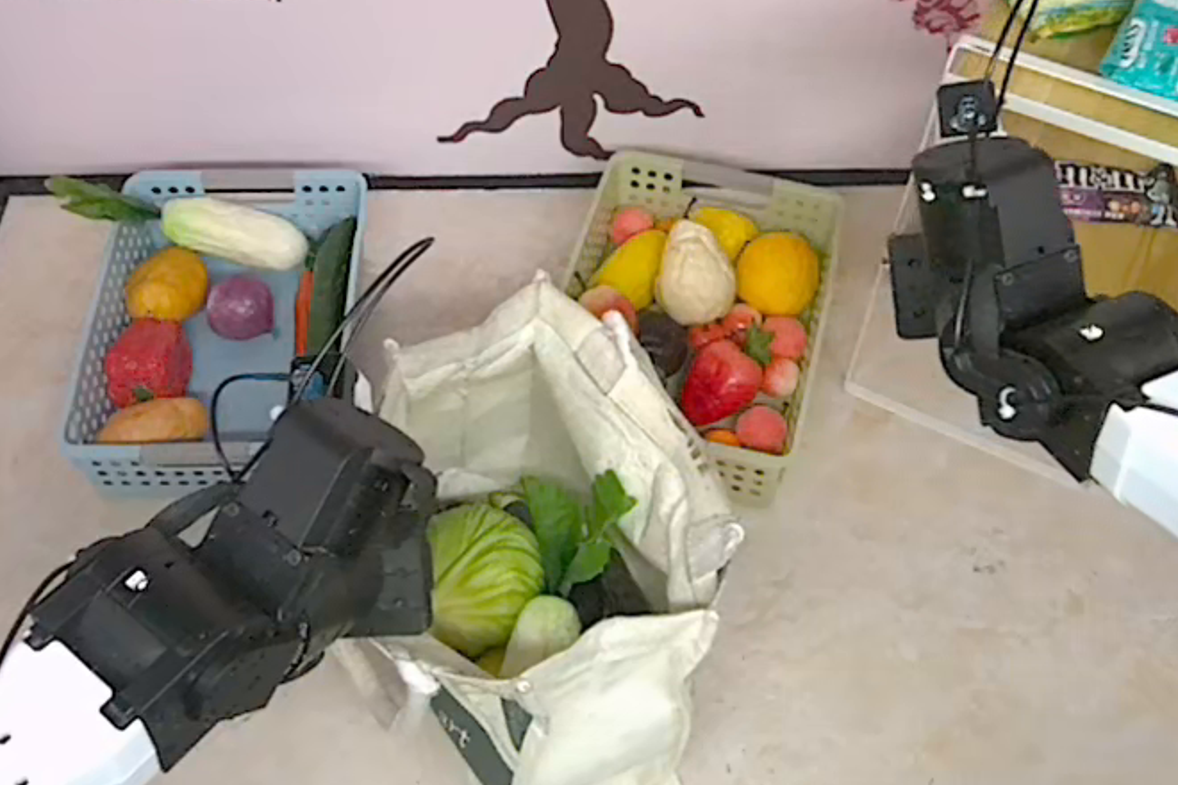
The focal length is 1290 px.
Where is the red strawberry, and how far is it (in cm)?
(721, 380), 103.7 cm
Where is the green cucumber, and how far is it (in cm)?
(329, 273), 107.0 cm
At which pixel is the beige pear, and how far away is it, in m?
(696, 288), 1.051 m
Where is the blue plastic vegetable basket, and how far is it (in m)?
(213, 311), 1.094 m
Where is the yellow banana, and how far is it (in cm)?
(630, 268), 109.6 cm
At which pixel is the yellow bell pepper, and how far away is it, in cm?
(172, 284), 108.2 cm
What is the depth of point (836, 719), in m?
0.907
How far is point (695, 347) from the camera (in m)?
1.073
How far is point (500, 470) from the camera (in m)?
0.986
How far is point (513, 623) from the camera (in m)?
0.843
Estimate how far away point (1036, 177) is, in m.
0.614
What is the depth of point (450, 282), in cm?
116.0
